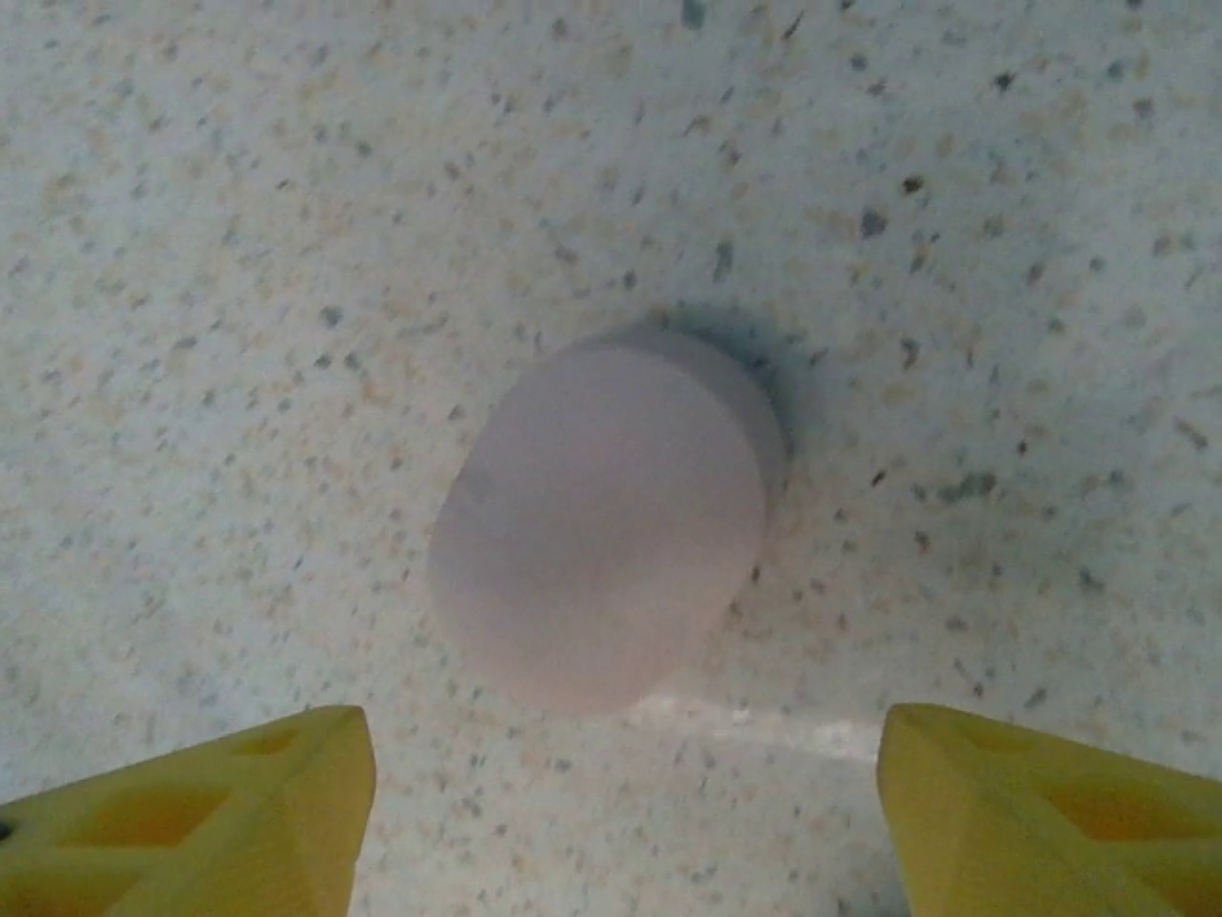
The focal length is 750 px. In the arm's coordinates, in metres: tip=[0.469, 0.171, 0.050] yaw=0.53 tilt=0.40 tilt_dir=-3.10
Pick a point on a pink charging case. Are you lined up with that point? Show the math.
Pink charging case: at (608, 526)
Going straight down, the gripper lands at: (654, 693)
Offset right in the image ≈ -0.006 m
Offset up in the image ≈ 0.024 m
Image right, in the arm's axes = (cos(yaw), sin(yaw)) = (cos(0.53), sin(0.53)) = (0.863, 0.506)
Image up, in the arm's axes = (-sin(yaw), cos(yaw)) = (-0.506, 0.863)
Move = offset right × image right + offset up × image up = -0.006 × (0.863, 0.506) + 0.024 × (-0.506, 0.863) = (-0.017, 0.018) m
Goal = tip + move = (0.469, 0.171) + (-0.017, 0.018) = (0.452, 0.189) m
Length of the move = √((-0.017)² + 0.018²) = 0.025 m
Lined up (within 0.02 m)? 0.025 ≥ 0.02, so no
